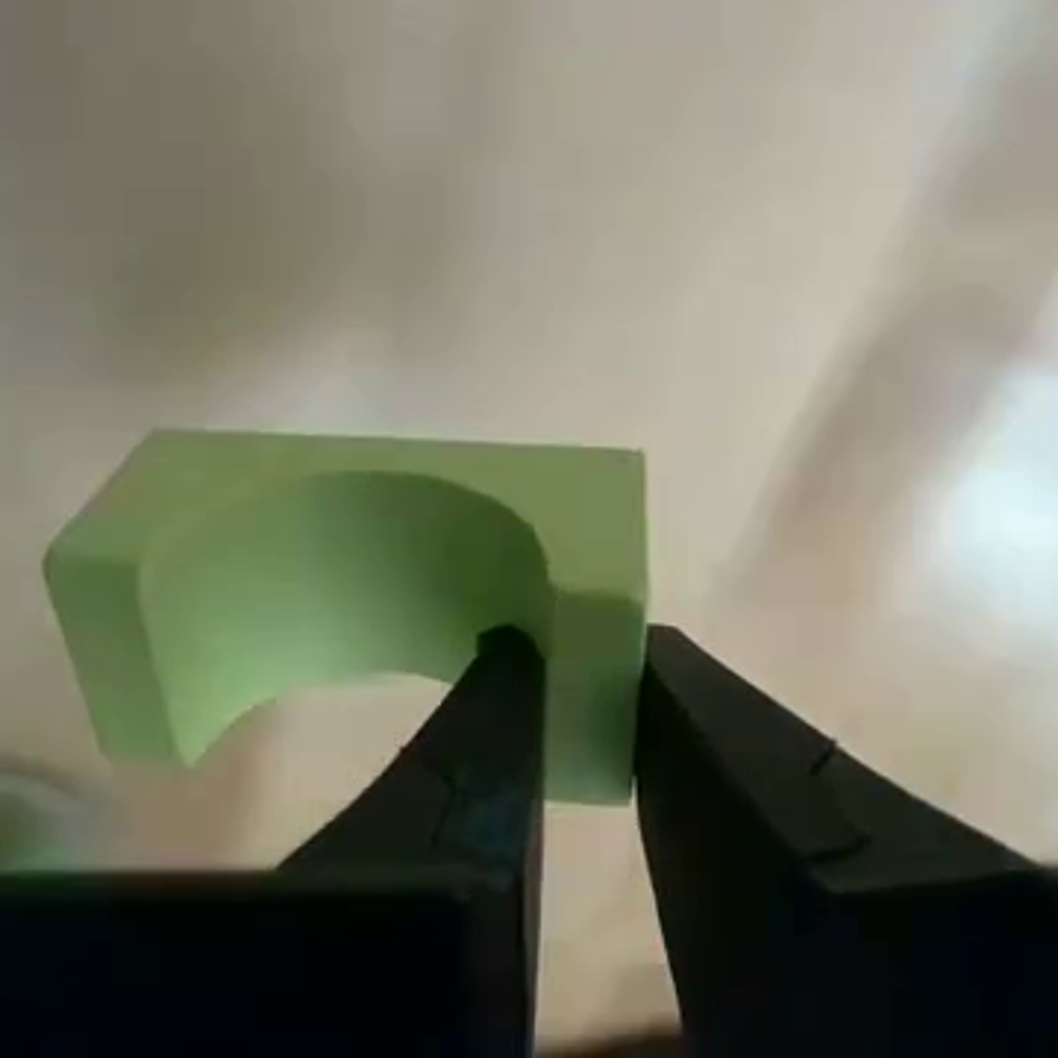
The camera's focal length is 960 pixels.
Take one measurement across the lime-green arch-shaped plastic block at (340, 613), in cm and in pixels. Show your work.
Actual size ≈ 5.7 cm
Opposite edges: (55, 601), (642, 627)
Size in pixels = √((642 - 55)² + (627 - 601)²) = 588 px
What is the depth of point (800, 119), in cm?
15.6
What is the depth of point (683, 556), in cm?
21.1
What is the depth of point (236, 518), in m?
0.100
